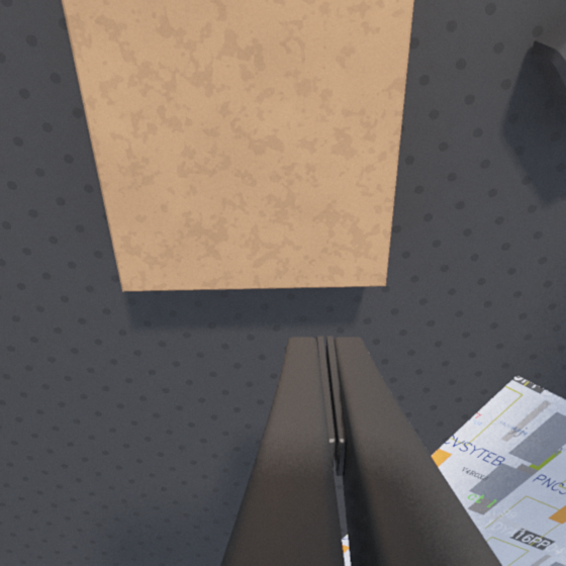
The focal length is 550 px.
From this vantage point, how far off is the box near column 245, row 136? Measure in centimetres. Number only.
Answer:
16.5
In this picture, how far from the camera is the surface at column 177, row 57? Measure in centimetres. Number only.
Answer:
15.3
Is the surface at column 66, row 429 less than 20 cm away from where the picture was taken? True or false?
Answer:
false
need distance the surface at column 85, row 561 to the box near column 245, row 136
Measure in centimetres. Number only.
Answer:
28.8
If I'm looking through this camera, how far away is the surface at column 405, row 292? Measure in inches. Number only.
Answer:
8.9
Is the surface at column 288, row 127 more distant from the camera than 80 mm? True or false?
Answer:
true
